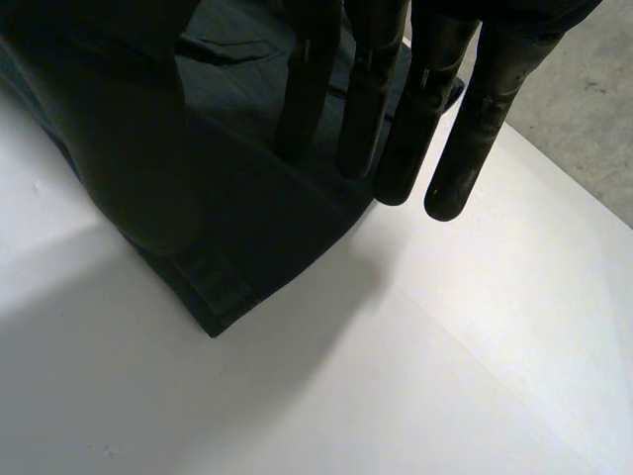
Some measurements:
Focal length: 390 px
Q1. Depth reading at the spot at pixel (621, 245)? Reply in plain English.
A1. The spot at pixel (621, 245) appears at a camera distance of 543 millimeters.

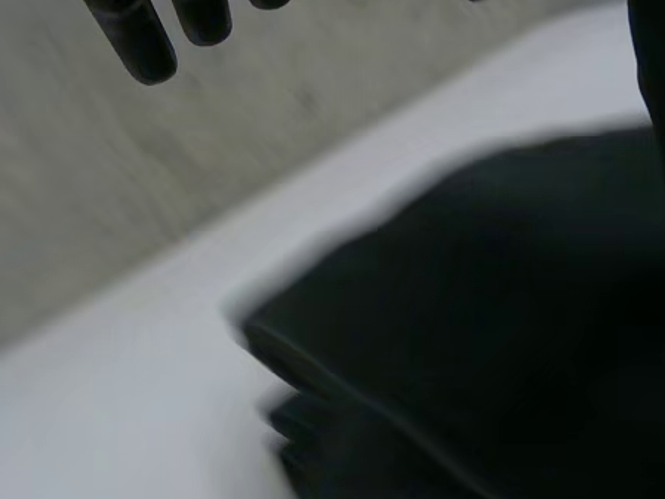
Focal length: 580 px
Q2. Depth reading at the spot at pixel (18, 453)? Reply in plain English.
A2. The spot at pixel (18, 453) appears at a camera distance of 419 millimeters.

